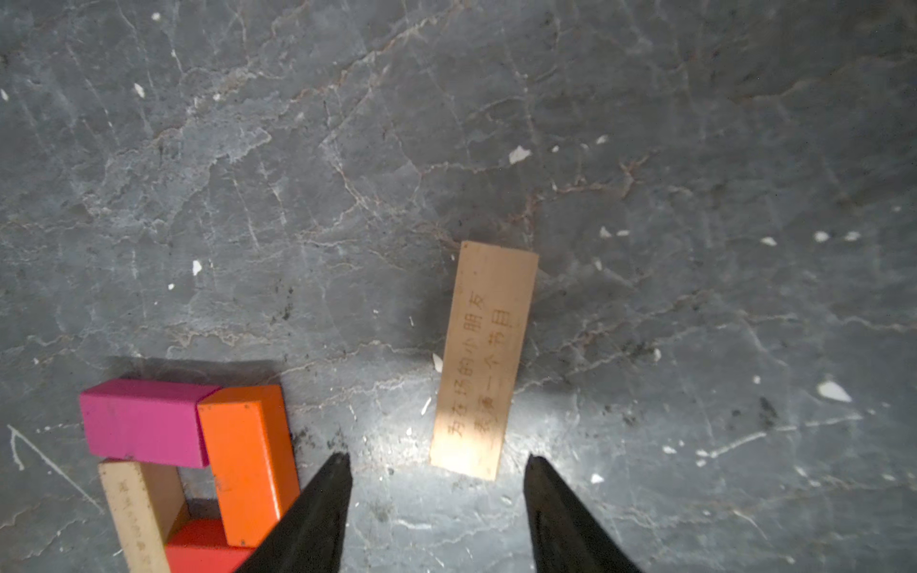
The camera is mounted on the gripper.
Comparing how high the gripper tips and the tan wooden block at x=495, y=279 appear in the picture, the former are lower.
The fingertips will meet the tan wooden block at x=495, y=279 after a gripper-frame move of 1 inch right, 2 inches up and 1 inch forward.
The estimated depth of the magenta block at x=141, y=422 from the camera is 5 inches.
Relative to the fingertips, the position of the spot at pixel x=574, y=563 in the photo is lower.
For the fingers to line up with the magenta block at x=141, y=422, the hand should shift 5 inches left.
